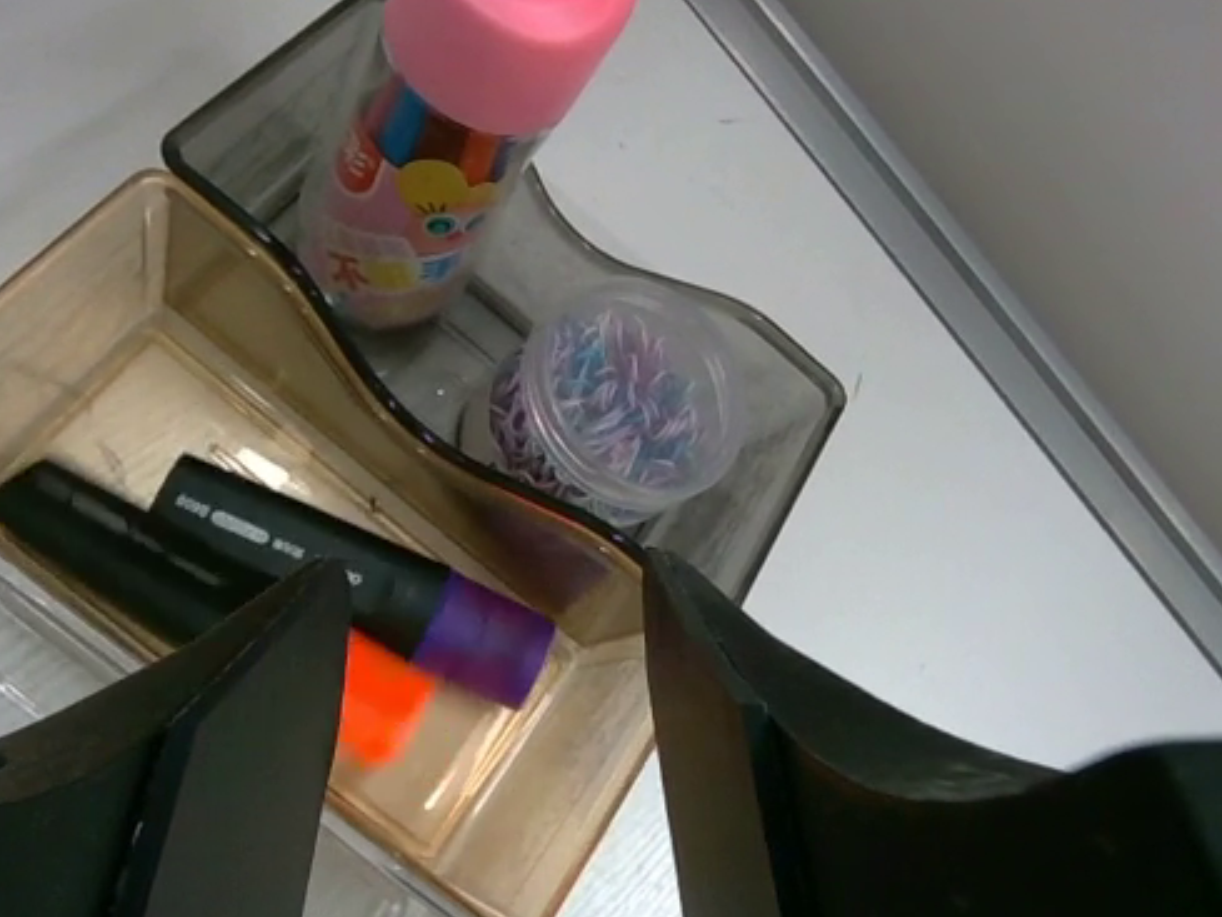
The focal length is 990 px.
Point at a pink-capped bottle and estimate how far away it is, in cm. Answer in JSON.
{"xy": [468, 81], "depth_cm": 18.3}
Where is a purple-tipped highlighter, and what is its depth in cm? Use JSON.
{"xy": [401, 588], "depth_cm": 24.8}
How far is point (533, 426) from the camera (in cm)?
23.5
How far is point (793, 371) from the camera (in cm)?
25.3
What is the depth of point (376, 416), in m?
0.23
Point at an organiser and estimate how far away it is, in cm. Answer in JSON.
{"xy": [1, 381], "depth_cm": 21.0}
